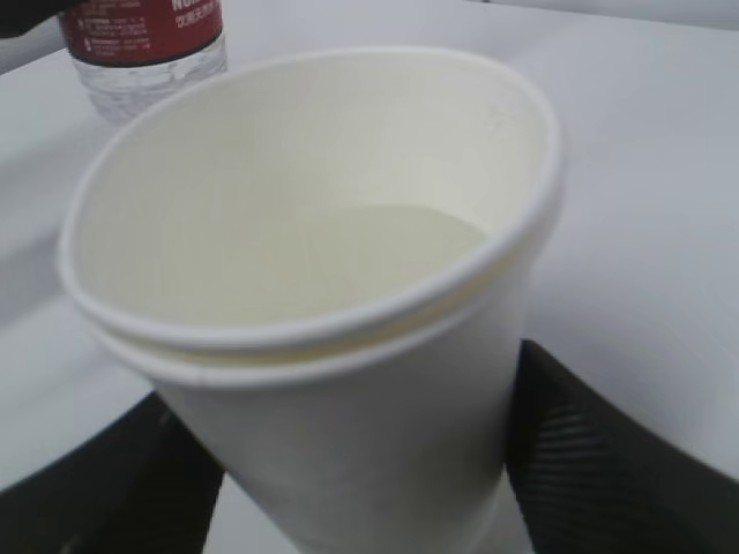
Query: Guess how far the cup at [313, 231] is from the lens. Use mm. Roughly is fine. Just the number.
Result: 128
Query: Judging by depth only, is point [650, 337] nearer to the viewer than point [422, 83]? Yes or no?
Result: no
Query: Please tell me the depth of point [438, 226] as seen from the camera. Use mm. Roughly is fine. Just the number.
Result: 121
